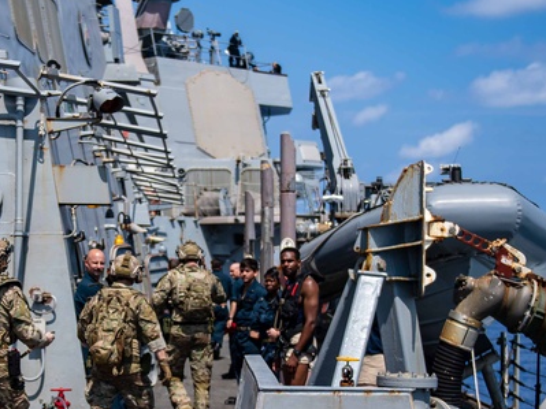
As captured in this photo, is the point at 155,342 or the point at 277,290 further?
the point at 277,290

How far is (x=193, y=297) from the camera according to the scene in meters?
9.82

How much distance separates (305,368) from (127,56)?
15473mm

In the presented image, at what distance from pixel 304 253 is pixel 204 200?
50.0 feet

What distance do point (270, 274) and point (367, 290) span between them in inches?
212

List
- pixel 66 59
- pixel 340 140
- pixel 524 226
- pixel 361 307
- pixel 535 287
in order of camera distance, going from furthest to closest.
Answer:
1. pixel 340 140
2. pixel 66 59
3. pixel 524 226
4. pixel 535 287
5. pixel 361 307

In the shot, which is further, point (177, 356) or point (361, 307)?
point (177, 356)

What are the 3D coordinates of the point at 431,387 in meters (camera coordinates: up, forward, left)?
(-1.03, 6.02, -0.88)

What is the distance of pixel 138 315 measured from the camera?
25.5 ft

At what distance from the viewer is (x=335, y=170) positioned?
79.4 ft

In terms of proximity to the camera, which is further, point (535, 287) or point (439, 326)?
point (439, 326)

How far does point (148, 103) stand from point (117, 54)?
2.42 metres

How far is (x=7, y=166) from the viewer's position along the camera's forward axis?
8.77 metres

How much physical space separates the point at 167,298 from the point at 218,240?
1823cm

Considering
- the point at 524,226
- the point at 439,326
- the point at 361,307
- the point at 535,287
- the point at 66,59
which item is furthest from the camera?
the point at 66,59

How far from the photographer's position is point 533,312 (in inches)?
311

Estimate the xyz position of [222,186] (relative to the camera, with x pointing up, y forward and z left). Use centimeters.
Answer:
(48, 2885, 139)

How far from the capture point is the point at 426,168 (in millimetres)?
6951

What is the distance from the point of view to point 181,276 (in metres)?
9.94

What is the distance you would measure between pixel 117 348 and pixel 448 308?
15.8 ft

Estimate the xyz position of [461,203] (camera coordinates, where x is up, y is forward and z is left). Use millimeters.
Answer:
(2, 9554, -1625)

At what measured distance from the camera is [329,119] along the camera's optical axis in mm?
24522

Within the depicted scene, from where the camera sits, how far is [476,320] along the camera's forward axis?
25.1ft
